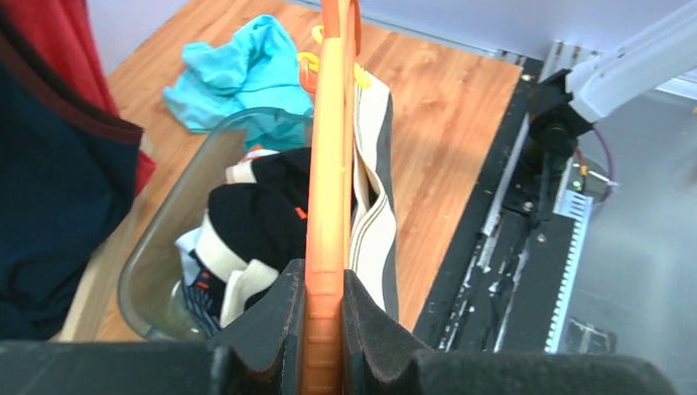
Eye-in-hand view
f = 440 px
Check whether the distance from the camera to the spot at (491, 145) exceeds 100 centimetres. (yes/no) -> no
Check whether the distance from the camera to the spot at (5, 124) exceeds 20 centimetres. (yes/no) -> yes
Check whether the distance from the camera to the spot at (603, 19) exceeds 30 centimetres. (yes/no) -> yes
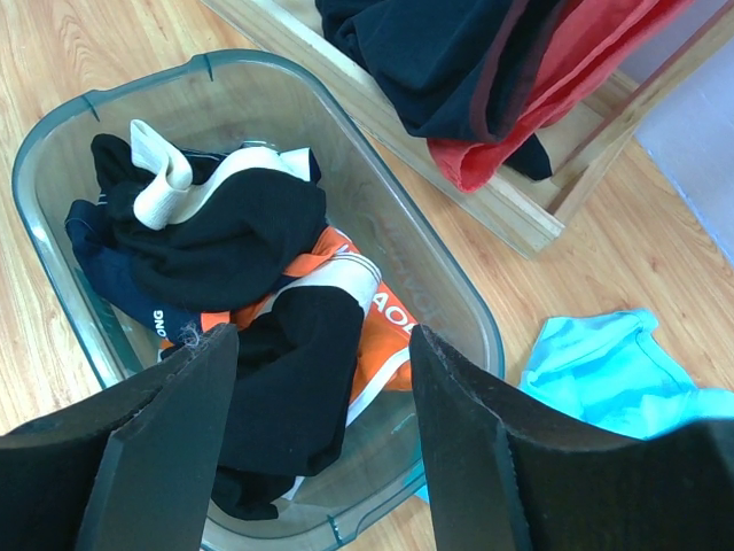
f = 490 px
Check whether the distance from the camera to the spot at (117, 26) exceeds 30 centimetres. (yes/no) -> yes
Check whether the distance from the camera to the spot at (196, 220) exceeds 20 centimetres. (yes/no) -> yes
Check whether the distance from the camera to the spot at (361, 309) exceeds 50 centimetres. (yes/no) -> no
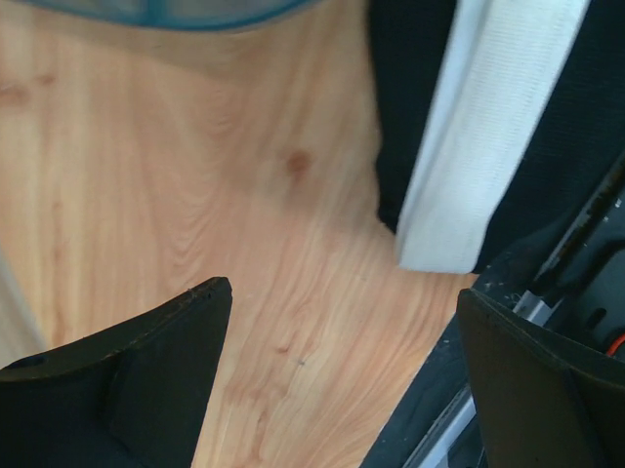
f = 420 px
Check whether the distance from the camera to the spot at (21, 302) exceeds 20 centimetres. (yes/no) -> yes
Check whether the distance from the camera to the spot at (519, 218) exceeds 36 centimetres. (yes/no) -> no
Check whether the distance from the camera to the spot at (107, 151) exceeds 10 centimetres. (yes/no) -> yes
